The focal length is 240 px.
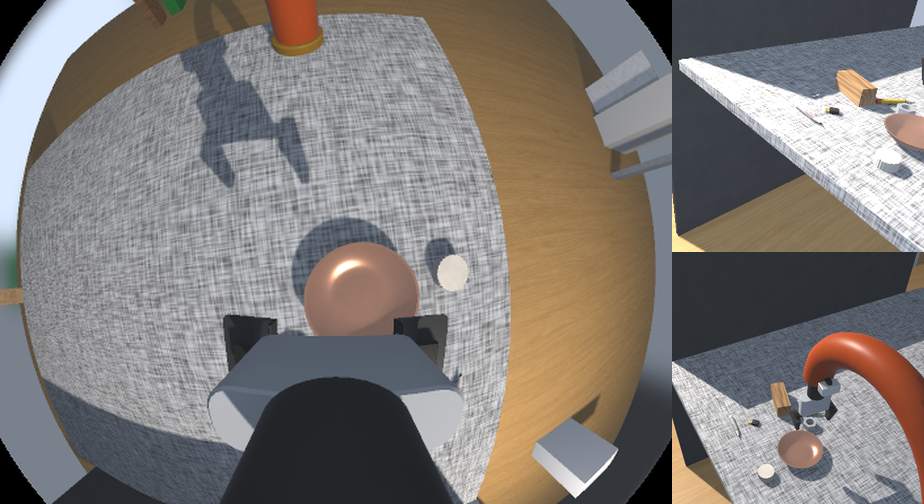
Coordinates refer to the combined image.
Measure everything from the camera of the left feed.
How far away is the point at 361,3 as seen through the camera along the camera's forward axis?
3.734 feet

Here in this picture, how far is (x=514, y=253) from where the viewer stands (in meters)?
1.086

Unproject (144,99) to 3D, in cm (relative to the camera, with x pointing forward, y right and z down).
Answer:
(29.3, -37.3, -29.6)

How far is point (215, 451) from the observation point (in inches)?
10.82

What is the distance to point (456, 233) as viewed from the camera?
11.32 inches

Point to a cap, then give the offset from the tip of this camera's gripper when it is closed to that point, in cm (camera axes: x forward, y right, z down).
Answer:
(449, 272), offset (10.3, 13.8, -3.2)

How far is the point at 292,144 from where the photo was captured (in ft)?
0.951

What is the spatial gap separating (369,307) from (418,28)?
517 millimetres

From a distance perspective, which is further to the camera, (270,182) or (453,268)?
(270,182)

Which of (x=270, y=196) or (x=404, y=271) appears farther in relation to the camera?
(x=270, y=196)

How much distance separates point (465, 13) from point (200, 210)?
104.45 inches

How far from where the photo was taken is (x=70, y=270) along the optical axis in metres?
0.282

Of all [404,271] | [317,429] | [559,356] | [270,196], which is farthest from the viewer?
[559,356]

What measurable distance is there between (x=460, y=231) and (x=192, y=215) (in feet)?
1.194

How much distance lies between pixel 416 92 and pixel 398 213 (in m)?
0.200

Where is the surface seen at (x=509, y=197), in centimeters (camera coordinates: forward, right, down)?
(109.5, 99.8, -31.3)

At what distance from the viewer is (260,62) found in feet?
0.966

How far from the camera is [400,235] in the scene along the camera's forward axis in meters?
0.287

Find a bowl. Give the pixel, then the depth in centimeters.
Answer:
(359,292), 28.1 centimeters
